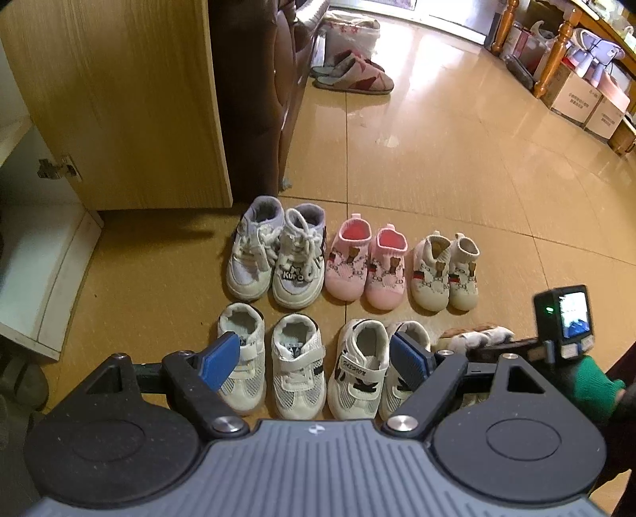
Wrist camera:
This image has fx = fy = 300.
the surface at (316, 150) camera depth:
0.643 m
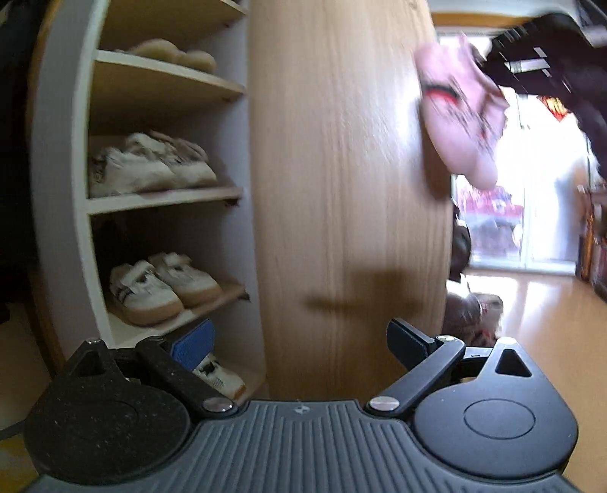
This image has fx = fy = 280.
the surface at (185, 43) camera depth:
0.408 m
